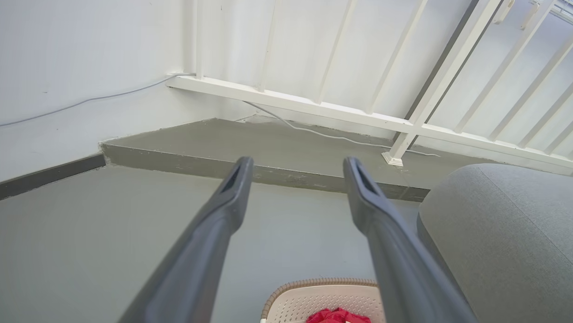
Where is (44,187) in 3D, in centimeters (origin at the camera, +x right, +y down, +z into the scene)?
(-62.5, 6.9, 56.2)

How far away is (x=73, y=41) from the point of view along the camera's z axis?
448 mm

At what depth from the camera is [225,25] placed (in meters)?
0.686

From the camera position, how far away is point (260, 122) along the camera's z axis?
92.9 centimetres

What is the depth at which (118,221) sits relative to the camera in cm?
55.1

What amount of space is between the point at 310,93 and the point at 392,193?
1.710 ft

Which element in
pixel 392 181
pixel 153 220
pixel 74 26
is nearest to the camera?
pixel 74 26

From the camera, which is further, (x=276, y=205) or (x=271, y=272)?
(x=276, y=205)

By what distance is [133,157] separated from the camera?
0.663 m

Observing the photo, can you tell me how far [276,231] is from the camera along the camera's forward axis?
638 mm

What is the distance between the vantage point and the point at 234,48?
29.93 inches

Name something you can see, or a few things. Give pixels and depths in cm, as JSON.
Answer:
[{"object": "railing", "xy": [318, 110], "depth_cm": 74.8}]

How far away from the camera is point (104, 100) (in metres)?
0.561

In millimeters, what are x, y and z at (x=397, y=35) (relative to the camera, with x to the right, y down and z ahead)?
(430, -487, 840)

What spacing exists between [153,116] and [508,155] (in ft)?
4.919

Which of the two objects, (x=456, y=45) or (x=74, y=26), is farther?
(x=456, y=45)

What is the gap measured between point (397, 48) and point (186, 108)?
2.313ft

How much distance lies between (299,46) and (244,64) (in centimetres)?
22.4
